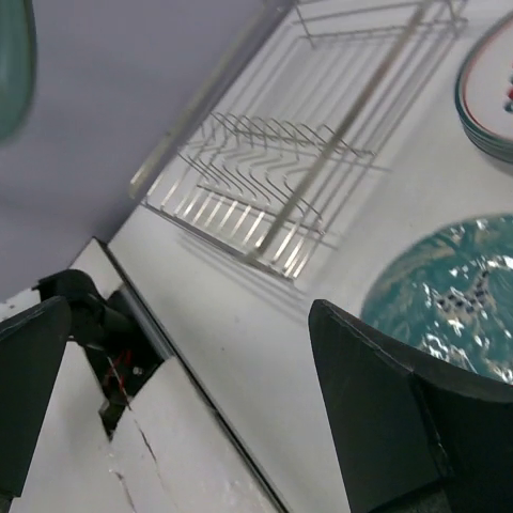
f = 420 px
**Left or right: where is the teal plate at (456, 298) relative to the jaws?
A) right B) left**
A

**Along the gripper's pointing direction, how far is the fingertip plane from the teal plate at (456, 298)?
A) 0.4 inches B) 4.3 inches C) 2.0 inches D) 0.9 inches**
B

